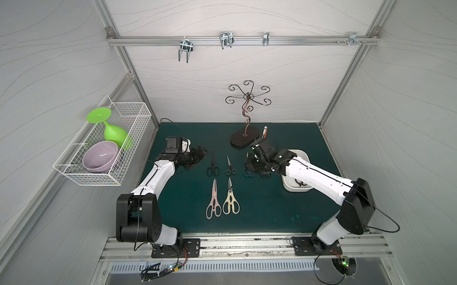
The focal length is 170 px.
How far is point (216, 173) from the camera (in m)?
1.002
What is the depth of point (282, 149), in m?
0.620
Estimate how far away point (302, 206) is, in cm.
87.4
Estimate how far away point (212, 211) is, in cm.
85.4
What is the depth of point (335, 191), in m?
0.466
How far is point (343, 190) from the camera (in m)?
0.457
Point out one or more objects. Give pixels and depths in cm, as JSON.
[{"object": "pink scissors", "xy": [215, 207], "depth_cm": 86.4}, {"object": "large black scissors", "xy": [213, 169], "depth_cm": 99.7}, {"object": "small black scissors", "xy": [234, 171], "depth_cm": 99.4}, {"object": "lilac bowl", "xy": [103, 154], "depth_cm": 64.6}, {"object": "dark metal jewelry stand", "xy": [245, 136], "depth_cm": 114.7}, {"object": "green plastic goblet", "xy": [124, 140], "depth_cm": 62.7}]
